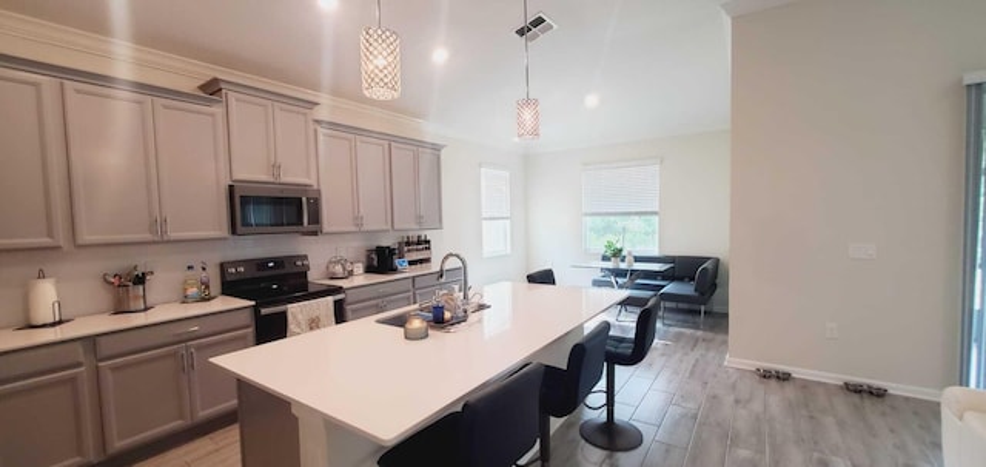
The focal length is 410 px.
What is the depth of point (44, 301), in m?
2.41
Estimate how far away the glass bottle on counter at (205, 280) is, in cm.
311.3
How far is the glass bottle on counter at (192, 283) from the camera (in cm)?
305.1
